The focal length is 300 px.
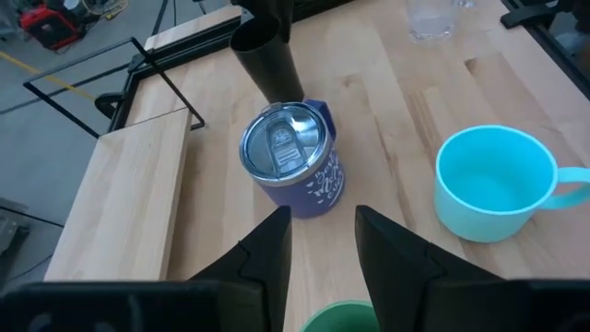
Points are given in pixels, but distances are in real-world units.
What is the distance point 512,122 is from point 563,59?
11.7 cm

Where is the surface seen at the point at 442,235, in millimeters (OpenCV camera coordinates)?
(153, 70, 315)

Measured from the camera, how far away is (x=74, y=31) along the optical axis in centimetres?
338.6

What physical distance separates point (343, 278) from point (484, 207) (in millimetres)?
167

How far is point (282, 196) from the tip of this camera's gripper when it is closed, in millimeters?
218

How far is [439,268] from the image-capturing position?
0.202 ft

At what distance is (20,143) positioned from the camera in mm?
2467

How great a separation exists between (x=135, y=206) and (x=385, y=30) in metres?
0.487

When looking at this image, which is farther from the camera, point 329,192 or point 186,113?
point 186,113

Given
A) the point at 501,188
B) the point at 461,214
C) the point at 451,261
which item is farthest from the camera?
the point at 501,188

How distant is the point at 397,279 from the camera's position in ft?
0.234

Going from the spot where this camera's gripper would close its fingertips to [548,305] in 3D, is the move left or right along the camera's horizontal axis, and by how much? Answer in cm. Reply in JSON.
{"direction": "right", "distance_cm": 2.0}

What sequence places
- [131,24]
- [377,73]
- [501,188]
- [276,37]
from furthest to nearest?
[131,24] → [377,73] → [276,37] → [501,188]

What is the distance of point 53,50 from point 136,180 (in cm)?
426.4

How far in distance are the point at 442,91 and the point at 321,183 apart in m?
0.229

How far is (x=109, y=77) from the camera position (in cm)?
265.1

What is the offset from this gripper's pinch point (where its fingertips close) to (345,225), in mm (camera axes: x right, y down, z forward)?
(47, 48, 246)

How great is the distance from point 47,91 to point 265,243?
3.757m

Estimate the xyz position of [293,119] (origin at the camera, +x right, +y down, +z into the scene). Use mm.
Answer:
(-4, -55, 330)

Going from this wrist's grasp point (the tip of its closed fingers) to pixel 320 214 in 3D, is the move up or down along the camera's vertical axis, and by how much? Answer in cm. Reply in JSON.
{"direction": "down", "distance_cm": 3.6}

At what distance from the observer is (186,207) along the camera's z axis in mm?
451

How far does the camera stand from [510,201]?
11.63 inches

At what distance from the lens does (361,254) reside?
0.318 ft

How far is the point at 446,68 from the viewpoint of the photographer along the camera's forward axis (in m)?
0.426

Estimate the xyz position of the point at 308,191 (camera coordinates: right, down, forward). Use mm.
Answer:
(12, 24, 319)

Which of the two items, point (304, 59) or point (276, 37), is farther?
point (304, 59)

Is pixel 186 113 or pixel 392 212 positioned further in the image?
pixel 186 113
